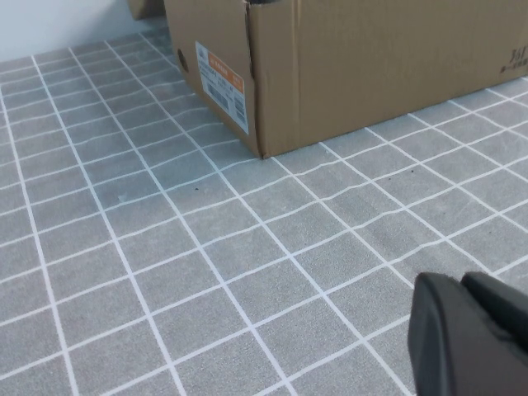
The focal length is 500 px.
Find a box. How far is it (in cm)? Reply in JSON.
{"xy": [295, 73], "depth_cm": 38.6}
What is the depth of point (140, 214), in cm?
37.7
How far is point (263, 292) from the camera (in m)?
0.306
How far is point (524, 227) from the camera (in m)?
0.333
